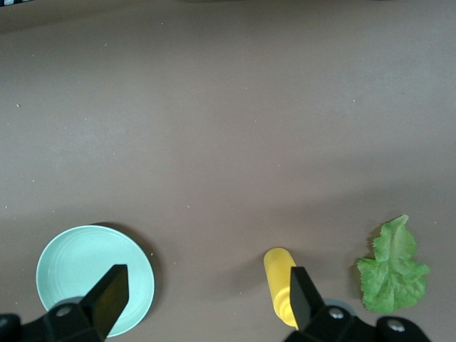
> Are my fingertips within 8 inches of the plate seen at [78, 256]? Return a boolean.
false
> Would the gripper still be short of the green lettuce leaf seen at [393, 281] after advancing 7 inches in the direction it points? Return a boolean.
true
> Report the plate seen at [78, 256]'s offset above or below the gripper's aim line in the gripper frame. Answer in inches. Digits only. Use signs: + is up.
-4.7
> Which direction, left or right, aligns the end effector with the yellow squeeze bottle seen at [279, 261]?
right
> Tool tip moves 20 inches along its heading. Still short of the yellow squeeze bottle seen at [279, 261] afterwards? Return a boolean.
false
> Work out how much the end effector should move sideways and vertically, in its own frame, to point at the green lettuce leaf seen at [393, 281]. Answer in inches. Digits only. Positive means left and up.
(-11.4, -6.2)
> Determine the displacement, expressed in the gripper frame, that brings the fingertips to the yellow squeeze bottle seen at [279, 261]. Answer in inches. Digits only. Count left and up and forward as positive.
(-3.5, -4.1, 9.4)
